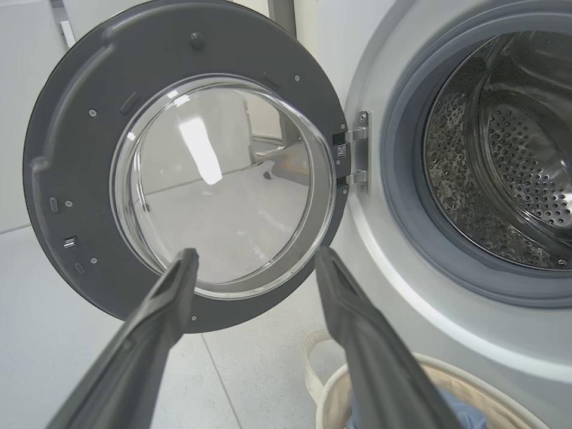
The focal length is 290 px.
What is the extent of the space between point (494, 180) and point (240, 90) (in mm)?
516

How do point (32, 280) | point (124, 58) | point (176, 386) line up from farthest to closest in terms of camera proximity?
point (32, 280)
point (176, 386)
point (124, 58)

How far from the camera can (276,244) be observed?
1.587 ft

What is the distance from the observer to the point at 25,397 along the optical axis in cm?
63.3

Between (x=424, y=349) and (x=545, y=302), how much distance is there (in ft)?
0.69

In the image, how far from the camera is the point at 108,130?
12.00 inches

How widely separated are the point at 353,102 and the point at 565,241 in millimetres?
495

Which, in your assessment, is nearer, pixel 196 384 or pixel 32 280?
pixel 196 384

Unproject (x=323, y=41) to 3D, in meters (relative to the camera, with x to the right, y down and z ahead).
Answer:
(0.064, -0.297, 0.503)

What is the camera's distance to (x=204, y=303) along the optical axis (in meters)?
0.43

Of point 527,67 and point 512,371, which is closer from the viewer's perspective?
point 512,371

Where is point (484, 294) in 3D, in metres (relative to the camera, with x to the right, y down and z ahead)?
(0.261, 0.106, 0.406)

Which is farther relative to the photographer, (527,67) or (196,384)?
(196,384)

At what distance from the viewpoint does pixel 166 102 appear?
33.4 centimetres

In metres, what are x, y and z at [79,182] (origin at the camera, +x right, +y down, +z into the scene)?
(-0.230, -0.036, 0.301)

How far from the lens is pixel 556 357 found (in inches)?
13.68

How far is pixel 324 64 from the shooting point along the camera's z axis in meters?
0.52

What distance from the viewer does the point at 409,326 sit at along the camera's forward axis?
1.704ft

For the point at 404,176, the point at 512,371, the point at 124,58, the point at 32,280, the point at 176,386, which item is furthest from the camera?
the point at 32,280

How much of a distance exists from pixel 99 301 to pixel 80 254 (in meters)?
0.07

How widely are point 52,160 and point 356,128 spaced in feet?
1.43

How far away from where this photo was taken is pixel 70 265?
317 mm

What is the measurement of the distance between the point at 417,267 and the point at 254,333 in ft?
1.65
